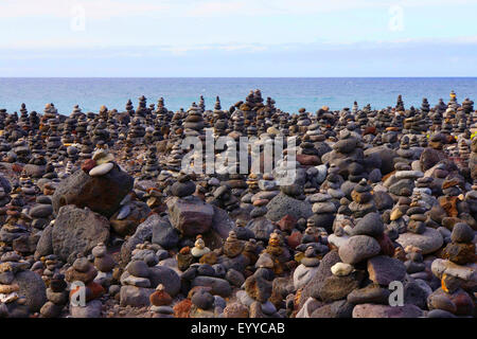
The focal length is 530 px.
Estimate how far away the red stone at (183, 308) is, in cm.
692.2
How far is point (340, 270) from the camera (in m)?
6.17
